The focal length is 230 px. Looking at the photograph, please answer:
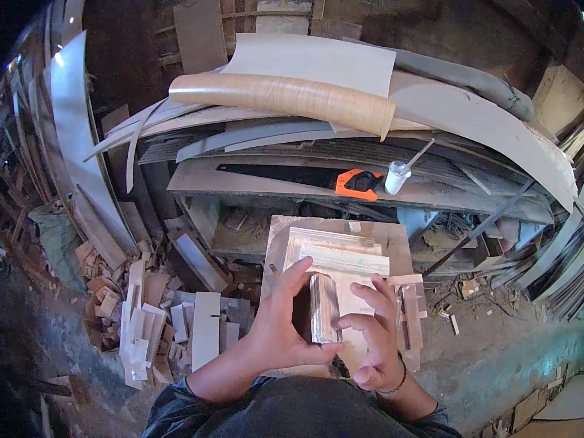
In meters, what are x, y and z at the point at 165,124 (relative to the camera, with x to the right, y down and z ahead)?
(-0.345, -0.251, 0.494)

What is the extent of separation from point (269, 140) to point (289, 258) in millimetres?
290

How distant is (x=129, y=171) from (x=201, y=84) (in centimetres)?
28.7

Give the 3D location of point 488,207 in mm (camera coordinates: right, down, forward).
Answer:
(763, -53, 625)

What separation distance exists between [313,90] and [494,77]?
0.884 meters

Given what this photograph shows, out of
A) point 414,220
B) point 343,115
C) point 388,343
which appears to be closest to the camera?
point 388,343

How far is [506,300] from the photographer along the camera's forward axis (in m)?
1.287

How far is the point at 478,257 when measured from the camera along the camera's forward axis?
0.986 metres

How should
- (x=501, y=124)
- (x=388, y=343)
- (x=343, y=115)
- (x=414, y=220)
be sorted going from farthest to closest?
(x=414, y=220) > (x=501, y=124) > (x=343, y=115) > (x=388, y=343)

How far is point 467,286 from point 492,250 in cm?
66.6

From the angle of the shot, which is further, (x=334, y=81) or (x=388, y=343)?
(x=334, y=81)

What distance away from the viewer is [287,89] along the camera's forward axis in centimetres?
38.3

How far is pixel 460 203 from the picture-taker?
0.653m

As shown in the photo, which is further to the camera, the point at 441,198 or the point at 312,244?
the point at 441,198

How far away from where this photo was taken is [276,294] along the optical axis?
0.750ft

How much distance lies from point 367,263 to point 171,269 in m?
1.376

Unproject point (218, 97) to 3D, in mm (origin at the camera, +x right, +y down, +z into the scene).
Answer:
(-168, -268, 429)

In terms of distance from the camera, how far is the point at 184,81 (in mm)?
429

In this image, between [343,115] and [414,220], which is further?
[414,220]

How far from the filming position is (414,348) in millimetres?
414

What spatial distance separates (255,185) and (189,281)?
1.005 m

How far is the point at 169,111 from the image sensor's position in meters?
0.506

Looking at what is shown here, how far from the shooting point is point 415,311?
0.466 metres
